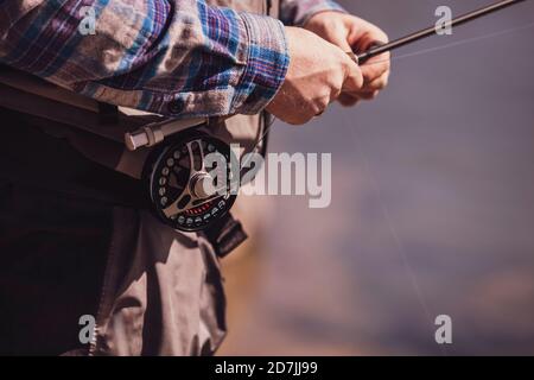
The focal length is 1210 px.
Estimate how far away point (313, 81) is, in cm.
134.0
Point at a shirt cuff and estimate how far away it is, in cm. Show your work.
Location: (261, 63)
Endpoints: (253, 113), (268, 17)
Span in the image = sqrt((268 - 253)**2 + (113 - 17)**2) = 97 px
True span ~ 10.5 cm
Distance from the camera = focal length * true span / span in the image = 1210 * 10.5 / 97 = 131.0 cm
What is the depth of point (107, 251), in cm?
140.6
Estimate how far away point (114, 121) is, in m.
1.346
